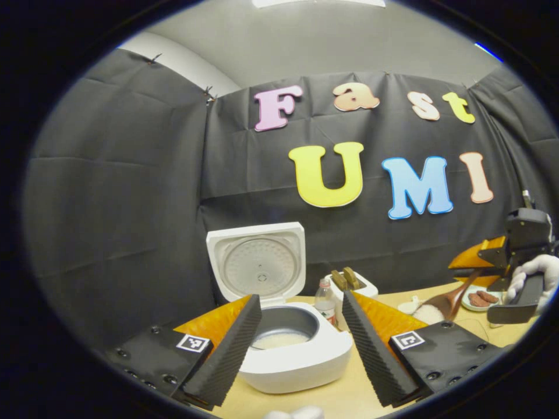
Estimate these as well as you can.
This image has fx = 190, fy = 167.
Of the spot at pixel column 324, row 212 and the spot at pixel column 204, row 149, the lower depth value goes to the spot at pixel column 324, row 212.
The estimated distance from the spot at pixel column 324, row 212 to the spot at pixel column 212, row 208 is 600 mm.
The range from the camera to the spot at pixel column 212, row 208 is 984 mm.
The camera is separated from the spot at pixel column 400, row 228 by 732 mm.
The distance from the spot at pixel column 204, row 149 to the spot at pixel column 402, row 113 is 1169 mm.
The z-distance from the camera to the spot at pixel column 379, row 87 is 737 mm.
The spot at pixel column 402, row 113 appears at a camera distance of 708 mm.
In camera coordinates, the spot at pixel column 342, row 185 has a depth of 825 mm.
